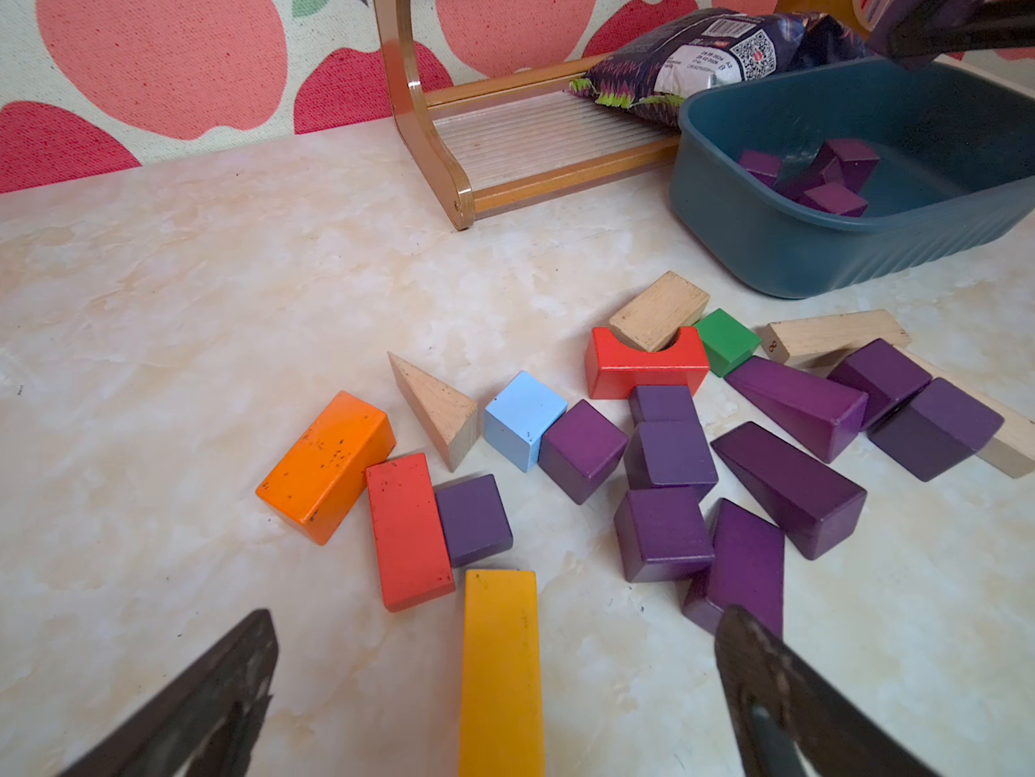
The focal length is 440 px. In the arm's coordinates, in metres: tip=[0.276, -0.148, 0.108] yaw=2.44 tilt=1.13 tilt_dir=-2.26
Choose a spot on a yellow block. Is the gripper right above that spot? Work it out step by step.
Yellow block: pixel (500, 721)
Spot straight below the gripper: (494, 671)
Error right in the picture ≈ 0.002 m
Error up in the picture ≈ -0.014 m
Picture right, in the arm's axes = (cos(yaw), sin(yaw)) = (cos(2.44), sin(2.44)) = (-0.764, 0.645)
Picture up, in the arm's axes = (-sin(yaw), cos(yaw)) = (-0.645, -0.764)
Move = error right × picture right + error up × picture up = 0.002 × (-0.764, 0.645) + (-0.014) × (-0.645, -0.764) = (0.008, 0.012) m
New position = tip + move = (0.276, -0.148) + (0.008, 0.012) = (0.284, -0.136) m
Distance to move = √(0.008² + 0.012²) = 0.014 m
Lined up (within 0.02 m)? 0.014 < 0.02, so yes
